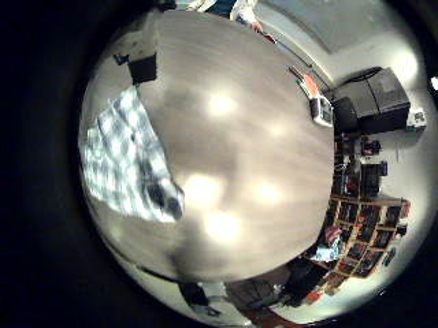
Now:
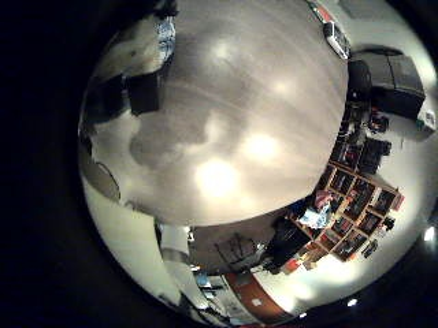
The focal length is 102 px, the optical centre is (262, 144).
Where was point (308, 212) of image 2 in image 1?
[320, 249]
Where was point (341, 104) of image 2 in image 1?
[330, 169]
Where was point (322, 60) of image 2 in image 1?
[310, 148]
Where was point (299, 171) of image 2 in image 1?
[301, 234]
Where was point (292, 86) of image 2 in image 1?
[289, 190]
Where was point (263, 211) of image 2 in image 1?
[279, 264]
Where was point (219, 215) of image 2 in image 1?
[250, 272]
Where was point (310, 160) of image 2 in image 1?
[308, 224]
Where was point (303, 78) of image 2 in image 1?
[297, 178]
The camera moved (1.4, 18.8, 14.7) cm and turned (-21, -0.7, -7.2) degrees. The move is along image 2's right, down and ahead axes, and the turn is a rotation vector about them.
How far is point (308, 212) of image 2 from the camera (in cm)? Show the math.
In image 1: (320, 249)
Lens distortion: too large to triangulate
Depth by eye ≈ 98.5 cm
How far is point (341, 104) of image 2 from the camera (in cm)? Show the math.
In image 1: (330, 169)
Lens distortion: too large to triangulate
Depth by eye ≈ 39.3 cm
